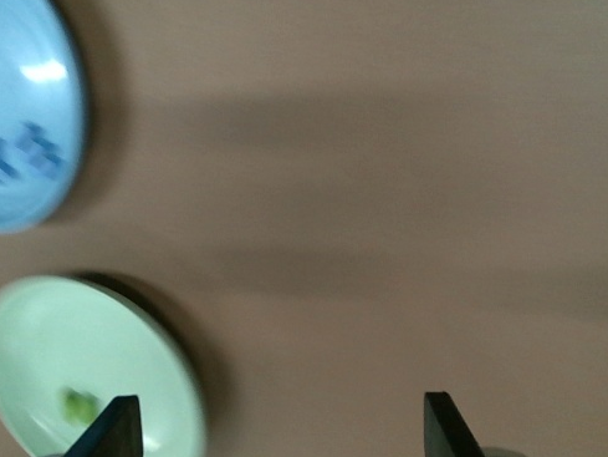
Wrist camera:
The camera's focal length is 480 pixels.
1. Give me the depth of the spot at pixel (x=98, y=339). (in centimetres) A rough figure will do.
37 cm.
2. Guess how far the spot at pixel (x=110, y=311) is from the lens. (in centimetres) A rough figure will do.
35 cm.
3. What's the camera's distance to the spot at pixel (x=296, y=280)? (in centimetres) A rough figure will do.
30 cm.
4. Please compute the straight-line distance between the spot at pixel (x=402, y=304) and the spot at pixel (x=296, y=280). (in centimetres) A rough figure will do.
7 cm.
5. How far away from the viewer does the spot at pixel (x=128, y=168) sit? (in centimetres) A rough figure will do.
32 cm.
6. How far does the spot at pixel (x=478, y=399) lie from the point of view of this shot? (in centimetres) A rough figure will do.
29 cm.
